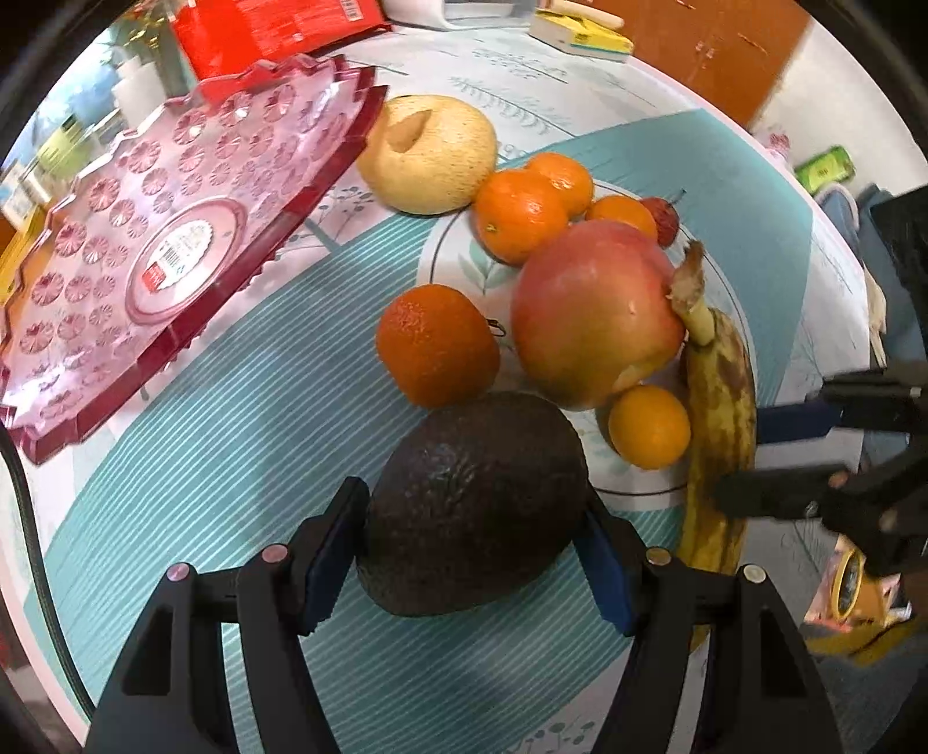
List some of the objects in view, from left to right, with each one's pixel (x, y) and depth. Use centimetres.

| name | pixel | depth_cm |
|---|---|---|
| yellow round fruit | [425, 155] | 12.6 |
| yellow round fruit | [649, 427] | 11.7 |
| small red fruit | [666, 218] | 15.8 |

